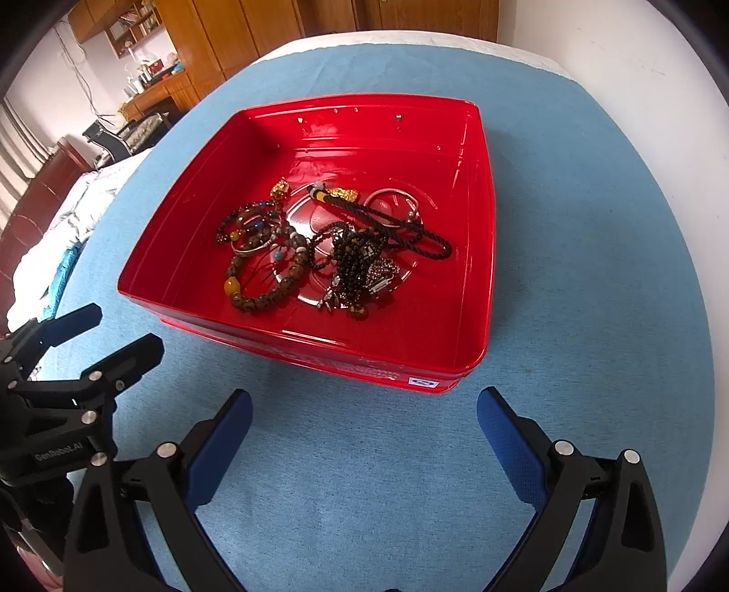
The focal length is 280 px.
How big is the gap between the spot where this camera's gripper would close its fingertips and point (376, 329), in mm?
60

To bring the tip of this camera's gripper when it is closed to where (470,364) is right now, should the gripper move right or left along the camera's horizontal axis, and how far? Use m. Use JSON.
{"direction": "right", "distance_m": 0.040}

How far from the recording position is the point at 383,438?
0.16 meters

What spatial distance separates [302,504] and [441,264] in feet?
0.63

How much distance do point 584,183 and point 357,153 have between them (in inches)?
10.48

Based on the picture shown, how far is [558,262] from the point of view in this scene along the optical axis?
0.19 meters

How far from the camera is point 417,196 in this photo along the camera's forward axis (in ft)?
0.75

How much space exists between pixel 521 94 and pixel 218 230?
52.5cm

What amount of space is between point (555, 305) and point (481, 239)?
0.09 metres

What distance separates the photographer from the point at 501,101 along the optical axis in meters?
0.31

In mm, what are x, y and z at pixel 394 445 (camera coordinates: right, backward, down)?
(18, -154, 81)

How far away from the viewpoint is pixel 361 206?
21.7 cm

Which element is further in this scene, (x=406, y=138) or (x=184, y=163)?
(x=184, y=163)

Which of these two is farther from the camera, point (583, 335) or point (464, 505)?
point (583, 335)

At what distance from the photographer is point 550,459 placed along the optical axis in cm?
6.1

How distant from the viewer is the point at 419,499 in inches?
5.43

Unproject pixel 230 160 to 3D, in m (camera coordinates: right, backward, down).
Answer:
(-0.142, -0.241, -0.160)

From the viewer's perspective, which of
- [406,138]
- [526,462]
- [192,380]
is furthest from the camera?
[406,138]

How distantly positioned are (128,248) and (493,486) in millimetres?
449

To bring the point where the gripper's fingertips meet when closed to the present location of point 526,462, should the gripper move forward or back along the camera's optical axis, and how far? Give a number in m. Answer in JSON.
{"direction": "back", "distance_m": 0.064}

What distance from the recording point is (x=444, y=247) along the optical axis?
7.94 inches

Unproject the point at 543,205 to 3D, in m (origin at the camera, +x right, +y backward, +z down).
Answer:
(0.170, -0.213, -0.100)

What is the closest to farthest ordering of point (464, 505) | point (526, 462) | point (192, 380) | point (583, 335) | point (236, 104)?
1. point (526, 462)
2. point (464, 505)
3. point (583, 335)
4. point (192, 380)
5. point (236, 104)

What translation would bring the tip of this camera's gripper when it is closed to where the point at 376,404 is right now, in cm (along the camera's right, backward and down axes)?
(0.6, -3.6, 2.2)

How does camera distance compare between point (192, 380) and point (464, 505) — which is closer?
point (464, 505)

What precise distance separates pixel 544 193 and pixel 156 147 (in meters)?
0.68

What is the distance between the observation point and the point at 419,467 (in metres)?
0.15
